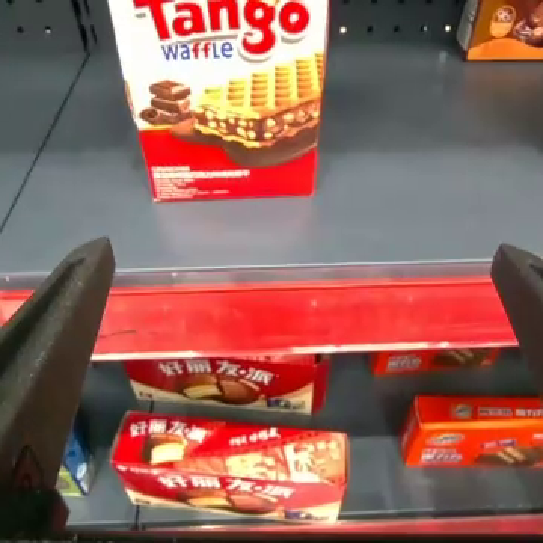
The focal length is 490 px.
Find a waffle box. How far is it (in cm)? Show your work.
Pixel: (222, 91)
Edge pixels: (128, 101), (322, 101)
Span in the image = 322 - 128 = 194 px
Physical span ≈ 9.2 cm
Distance = focal length · physical span / span in the image = 490 · 9.2 / 194 = 23.2 cm
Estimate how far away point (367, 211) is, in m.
0.275
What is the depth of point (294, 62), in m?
0.224
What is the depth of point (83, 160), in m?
0.303
